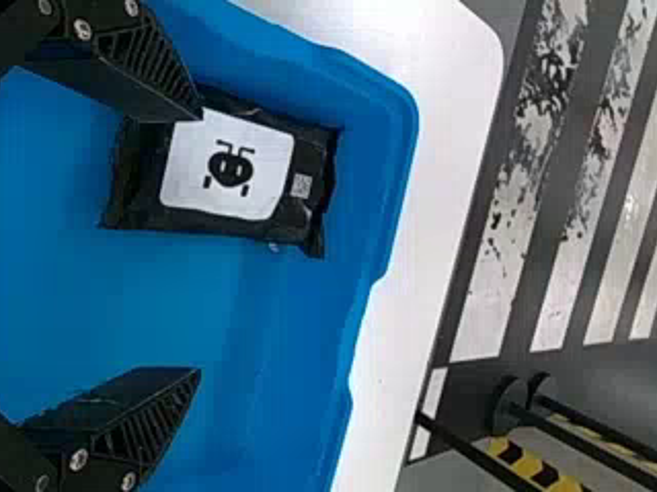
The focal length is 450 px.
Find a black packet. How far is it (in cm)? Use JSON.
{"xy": [208, 189], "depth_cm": 24.6}
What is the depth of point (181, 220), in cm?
24.7
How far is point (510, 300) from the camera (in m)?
2.113
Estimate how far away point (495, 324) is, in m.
2.080
